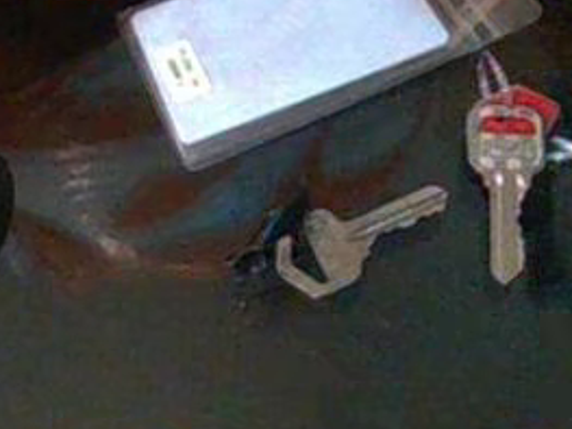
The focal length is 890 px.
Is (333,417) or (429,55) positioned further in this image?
(429,55)

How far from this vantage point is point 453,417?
0.206 m

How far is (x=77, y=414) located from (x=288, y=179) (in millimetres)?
79

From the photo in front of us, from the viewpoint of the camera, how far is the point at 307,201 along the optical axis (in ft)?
0.757

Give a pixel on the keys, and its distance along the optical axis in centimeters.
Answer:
[499, 168], 22.5 centimeters

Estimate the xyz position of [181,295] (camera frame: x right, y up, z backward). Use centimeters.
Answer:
(-2.6, -2.0, -22.3)

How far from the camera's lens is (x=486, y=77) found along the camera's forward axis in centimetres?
24.1

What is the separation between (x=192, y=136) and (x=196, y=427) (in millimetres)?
79

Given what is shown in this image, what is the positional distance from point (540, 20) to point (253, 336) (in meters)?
0.118

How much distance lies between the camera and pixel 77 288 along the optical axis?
8.86 inches

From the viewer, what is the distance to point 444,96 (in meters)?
0.240

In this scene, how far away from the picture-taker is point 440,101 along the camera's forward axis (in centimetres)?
24.0

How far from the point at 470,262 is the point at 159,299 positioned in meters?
0.076

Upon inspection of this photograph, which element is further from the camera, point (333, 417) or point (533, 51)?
point (533, 51)

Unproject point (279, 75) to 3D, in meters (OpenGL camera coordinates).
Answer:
(-0.002, 0.039, -0.249)

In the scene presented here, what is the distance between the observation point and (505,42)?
245 millimetres

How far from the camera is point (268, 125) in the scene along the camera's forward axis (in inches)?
9.53

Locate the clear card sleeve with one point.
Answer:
(309,35)

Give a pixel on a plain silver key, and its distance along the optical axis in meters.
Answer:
[353,234], 0.223 meters
